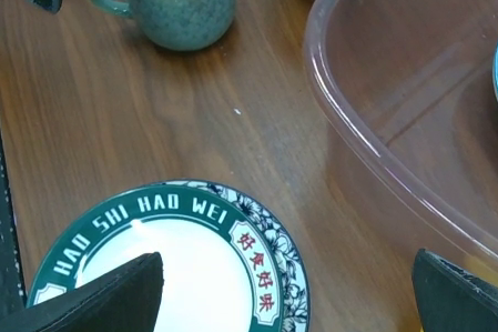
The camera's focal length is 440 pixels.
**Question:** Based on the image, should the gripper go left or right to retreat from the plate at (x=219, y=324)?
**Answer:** right

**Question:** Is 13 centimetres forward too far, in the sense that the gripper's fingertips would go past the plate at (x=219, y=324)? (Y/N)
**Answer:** Y

